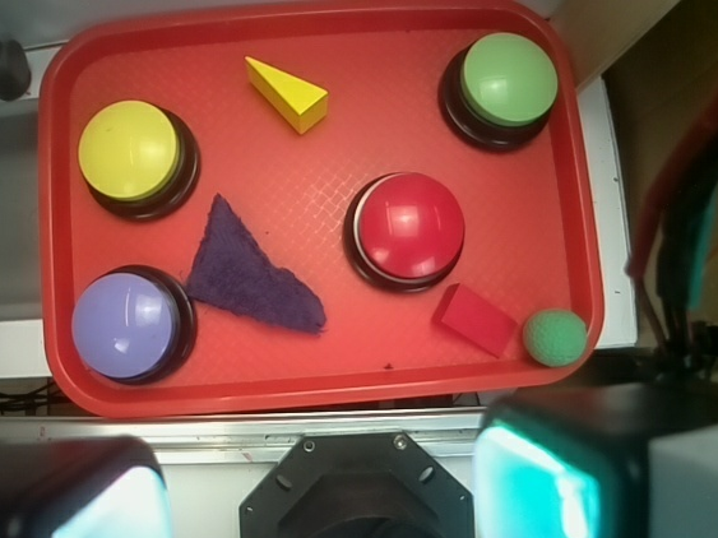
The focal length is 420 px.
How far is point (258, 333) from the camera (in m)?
0.31
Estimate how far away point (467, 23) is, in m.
0.32
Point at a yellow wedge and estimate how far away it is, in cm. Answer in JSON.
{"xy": [287, 93], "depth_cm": 28.9}
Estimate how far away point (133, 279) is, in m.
0.28
